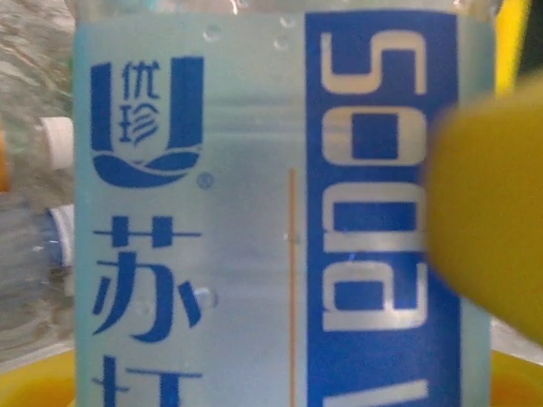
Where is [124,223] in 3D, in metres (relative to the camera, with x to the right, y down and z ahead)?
(-0.017, 0.002, 0.049)

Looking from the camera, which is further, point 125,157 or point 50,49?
point 50,49

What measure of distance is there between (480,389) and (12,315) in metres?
0.23

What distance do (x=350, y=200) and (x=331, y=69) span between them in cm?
1.5

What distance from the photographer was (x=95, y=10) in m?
0.05

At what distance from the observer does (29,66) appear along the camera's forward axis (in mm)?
296

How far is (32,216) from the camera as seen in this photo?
0.20 meters

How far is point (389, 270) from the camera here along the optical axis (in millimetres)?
47

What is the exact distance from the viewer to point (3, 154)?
203 mm

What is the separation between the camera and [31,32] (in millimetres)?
312

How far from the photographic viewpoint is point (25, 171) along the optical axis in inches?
10.11

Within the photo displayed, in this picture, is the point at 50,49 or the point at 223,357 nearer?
the point at 223,357

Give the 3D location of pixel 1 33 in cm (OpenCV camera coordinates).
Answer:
(-19.7, -12.4, 29.8)

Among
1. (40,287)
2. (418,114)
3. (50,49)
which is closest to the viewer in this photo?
(418,114)

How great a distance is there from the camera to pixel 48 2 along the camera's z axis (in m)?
0.34

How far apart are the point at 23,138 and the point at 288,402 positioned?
0.28m

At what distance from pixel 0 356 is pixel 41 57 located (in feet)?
0.70

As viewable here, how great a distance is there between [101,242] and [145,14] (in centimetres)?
2.8

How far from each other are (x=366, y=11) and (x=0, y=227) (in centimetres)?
19.6

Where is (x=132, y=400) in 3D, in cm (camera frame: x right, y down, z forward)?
(-1.6, 2.2, 4.8)

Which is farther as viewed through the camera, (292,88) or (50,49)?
(50,49)

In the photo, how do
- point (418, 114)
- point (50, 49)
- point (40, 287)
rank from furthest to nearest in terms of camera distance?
point (50, 49), point (40, 287), point (418, 114)

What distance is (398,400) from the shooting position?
4.6 cm
